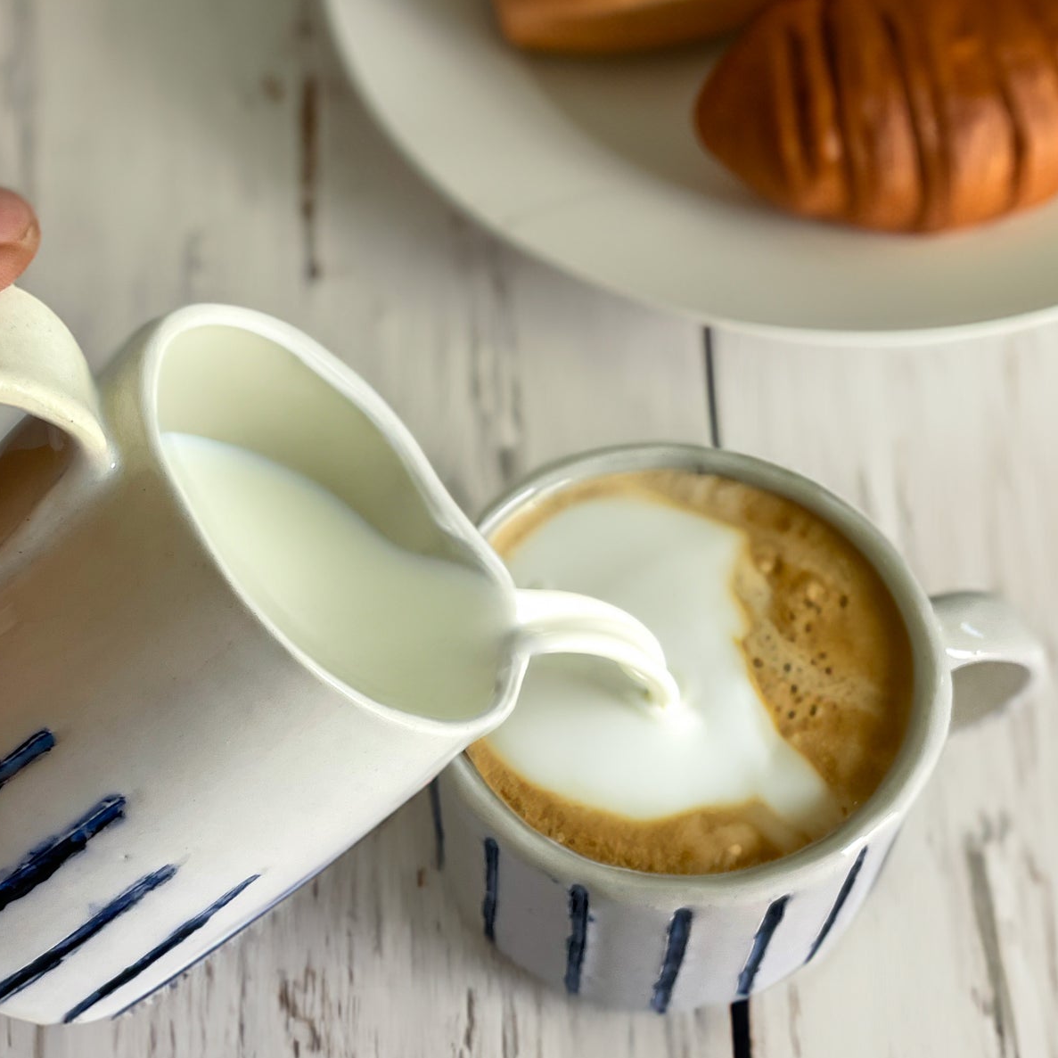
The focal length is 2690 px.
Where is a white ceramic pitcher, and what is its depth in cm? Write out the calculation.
Position in the image: (96, 658)
Edges: (61, 1019), (151, 324)
Span in the image = √((151 - 61)² + (1019 - 324)²) = 701 px
Physical span ≈ 9.8 cm
Depth = focal length · physical span / span in the image = 2690 · 9.8 / 701 = 37.6 cm
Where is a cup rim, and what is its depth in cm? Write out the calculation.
Position in the image: (918, 715)
Edges: (734, 451), (755, 896)
Span in the image = √((755 - 734)² + (896 - 451)²) = 445 px
Physical span ≈ 7.1 cm
Depth = focal length · physical span / span in the image = 2690 · 7.1 / 445 = 42.9 cm
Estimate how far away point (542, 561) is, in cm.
45.3
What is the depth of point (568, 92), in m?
0.59
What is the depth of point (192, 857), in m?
0.38
